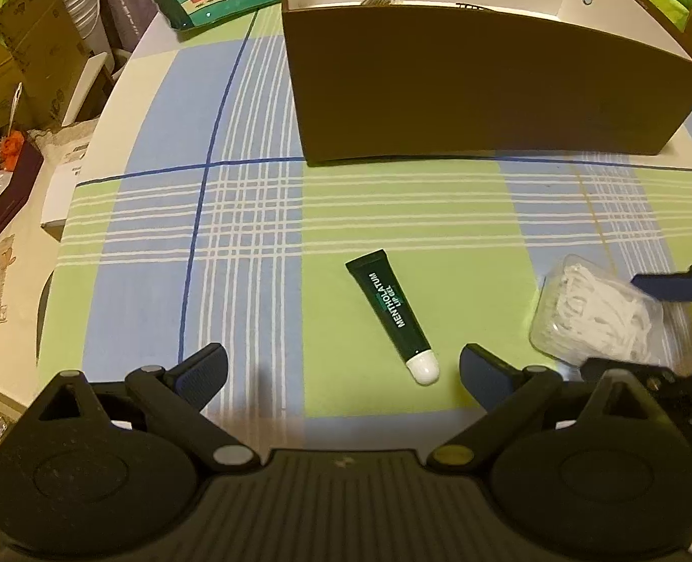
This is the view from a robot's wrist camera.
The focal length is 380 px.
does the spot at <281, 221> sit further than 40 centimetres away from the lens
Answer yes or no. no
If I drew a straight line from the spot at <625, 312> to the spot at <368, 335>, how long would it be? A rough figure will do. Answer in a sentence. The distance of the spot at <625, 312> from the spot at <368, 335> is about 16 centimetres.
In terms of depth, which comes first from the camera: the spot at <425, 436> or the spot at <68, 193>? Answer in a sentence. Of the spot at <425, 436> and the spot at <68, 193>, the shallower in depth is the spot at <425, 436>.
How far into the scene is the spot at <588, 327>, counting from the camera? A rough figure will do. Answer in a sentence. The spot at <588, 327> is at a depth of 18 centimetres.
